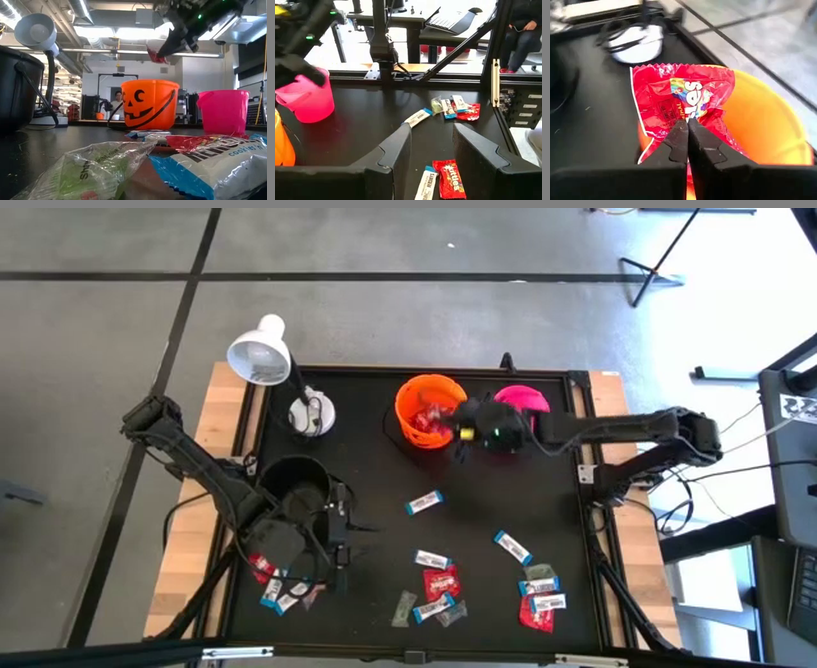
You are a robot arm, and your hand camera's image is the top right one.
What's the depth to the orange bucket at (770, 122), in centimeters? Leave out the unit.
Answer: 23.7
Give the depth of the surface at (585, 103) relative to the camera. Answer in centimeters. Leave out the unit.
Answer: 34.0
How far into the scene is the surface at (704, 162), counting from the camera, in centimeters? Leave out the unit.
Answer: 7.1
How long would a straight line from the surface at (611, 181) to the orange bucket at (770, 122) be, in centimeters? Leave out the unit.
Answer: 23.8
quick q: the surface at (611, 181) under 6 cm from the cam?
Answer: yes
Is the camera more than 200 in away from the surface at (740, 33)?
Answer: no
